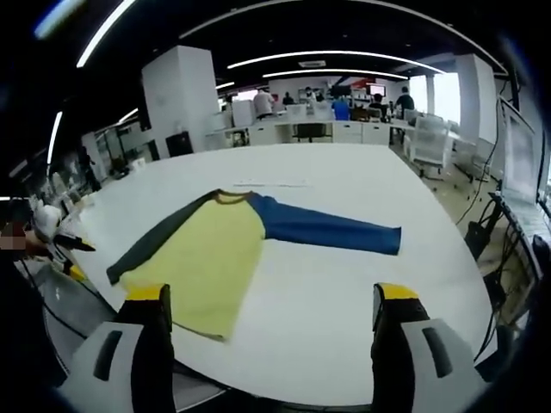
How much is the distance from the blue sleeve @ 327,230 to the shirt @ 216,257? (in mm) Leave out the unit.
246

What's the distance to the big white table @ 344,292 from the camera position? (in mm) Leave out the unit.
255

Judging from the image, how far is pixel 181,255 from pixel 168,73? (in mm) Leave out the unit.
3298

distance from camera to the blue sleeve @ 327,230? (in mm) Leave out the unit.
385

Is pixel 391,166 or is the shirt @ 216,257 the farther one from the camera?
pixel 391,166

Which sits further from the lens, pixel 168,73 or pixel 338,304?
pixel 168,73

